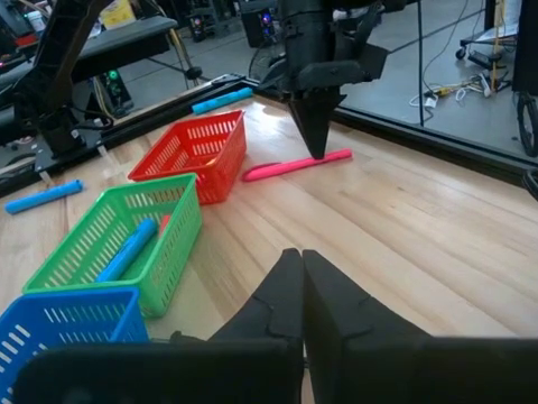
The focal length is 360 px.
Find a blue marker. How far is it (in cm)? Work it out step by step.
Location: (71, 189)
Edge pixels: (6, 210), (82, 184)
Apparent size = √((82 - 6)² + (210 - 184)²) = 80 px
Real size ≈ 12.4 cm
Depth = focal length × real size / apparent size = 360 × 12.4 / 80 = 55.8 cm
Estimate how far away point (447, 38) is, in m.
3.415
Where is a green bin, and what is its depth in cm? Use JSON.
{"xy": [132, 202], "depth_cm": 40.8}
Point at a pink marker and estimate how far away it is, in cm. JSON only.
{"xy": [262, 172], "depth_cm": 44.4}
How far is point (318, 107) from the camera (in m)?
0.409
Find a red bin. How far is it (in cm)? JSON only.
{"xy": [200, 147], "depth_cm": 53.5}
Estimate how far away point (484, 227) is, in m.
0.295
